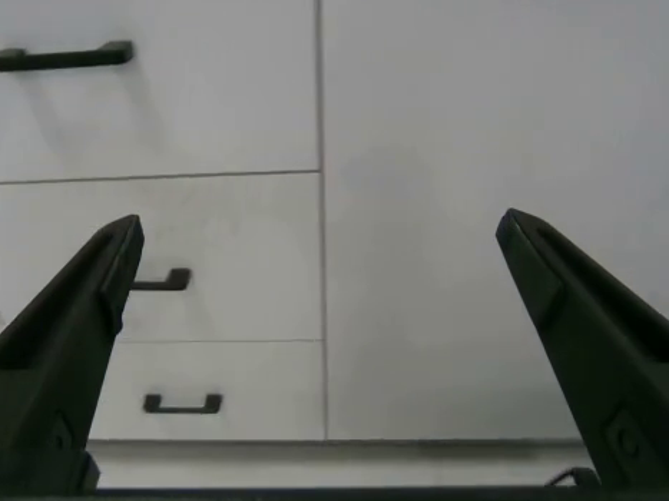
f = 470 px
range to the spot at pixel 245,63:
33.4 cm.
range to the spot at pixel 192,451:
73.5 cm.
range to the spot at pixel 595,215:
43.2 cm.
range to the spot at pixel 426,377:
57.0 cm.
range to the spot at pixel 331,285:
46.9 cm.
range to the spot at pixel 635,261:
47.0 cm.
